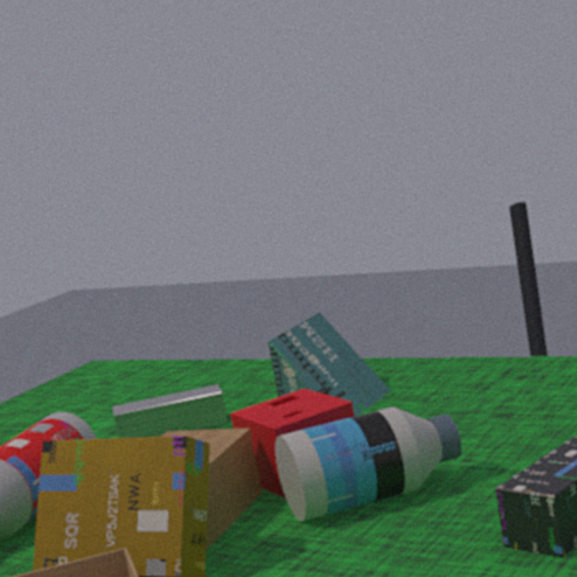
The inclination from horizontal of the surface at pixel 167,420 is 90°.
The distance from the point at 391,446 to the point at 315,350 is 247 mm.
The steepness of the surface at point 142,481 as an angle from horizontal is 61°.
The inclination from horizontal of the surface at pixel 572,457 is 0°.
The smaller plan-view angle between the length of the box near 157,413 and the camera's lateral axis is 10°.
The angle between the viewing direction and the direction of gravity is 79°.
